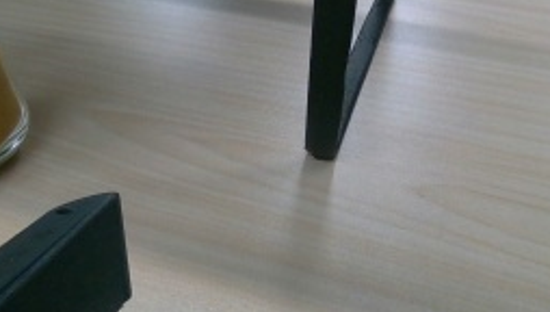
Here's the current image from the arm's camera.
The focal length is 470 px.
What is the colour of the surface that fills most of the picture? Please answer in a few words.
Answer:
Light beige
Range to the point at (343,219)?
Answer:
Approx. 115 mm
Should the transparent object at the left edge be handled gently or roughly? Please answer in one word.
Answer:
Gently
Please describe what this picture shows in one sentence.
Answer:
The picture shows a pale wood-grain surface with two dark, angular objects on or above it and part of a clear container with amber contents at the left edge.
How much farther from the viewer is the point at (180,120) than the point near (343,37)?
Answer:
Approx. 43 mm
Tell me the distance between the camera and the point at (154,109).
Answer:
Approx. 151 mm
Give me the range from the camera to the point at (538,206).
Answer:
Approx. 119 mm
